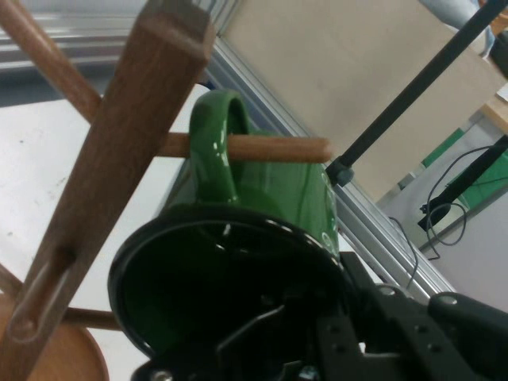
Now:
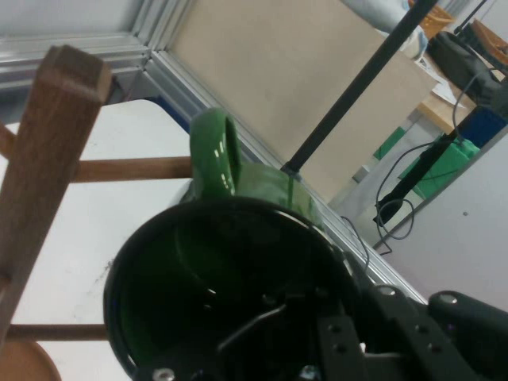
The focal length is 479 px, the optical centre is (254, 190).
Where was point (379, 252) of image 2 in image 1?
[427, 256]
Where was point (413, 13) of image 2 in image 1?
[491, 4]
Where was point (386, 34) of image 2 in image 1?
[456, 29]
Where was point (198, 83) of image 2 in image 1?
[249, 71]
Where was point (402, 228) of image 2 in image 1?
[452, 234]
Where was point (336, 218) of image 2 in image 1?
[384, 218]
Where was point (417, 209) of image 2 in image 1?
[468, 215]
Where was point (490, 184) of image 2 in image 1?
out of view
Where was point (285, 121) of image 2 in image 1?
[337, 115]
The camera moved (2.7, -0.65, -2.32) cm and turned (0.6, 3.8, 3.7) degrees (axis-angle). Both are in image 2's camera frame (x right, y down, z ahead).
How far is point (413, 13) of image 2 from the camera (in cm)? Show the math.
In image 1: (491, 4)
Lens distortion: small
Without the rotation = (491, 4) rotated by (-0.6, -3.8, -3.7) degrees = (440, 2)
Disparity in x = 440 - 413 = 27 px
Pixels from centre = 440 - 254 = 186 px
Depth = (focal length · move right - pixels from centre · move ahead) / disparity = (479 · 2.7 - 186 · (-2.32)) / 27 = (1293.3 - (-431.52)) / 27 = 1724.82 / 27 = 63.9 cm
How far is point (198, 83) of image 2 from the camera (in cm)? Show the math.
In image 1: (249, 71)
Lens distortion: small
Without the rotation = (249, 71) rotated by (-0.6, -3.8, -3.7) degrees = (210, 78)
Disparity in x = 210 - 198 = 12 px
Pixels from centre = 210 - 254 = -44 px
Depth = (focal length · move right - pixels from centre · move ahead) / disparity = (479 · 2.7 - (-44) · (-2.32)) / 12 = (1293.3 - 102.08) / 12 = 1191.22 / 12 = 99.3 cm
